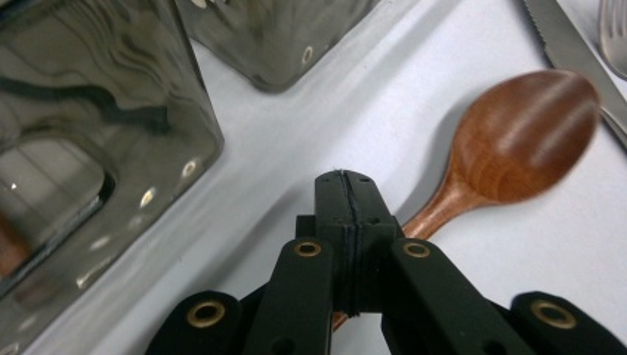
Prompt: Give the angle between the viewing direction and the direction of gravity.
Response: about 21°

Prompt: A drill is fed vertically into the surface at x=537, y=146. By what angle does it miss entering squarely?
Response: about 10°

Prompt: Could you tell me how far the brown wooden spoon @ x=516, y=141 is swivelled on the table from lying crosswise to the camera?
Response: about 41°

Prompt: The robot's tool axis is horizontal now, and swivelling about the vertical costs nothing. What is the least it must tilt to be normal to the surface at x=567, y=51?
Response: about 87°

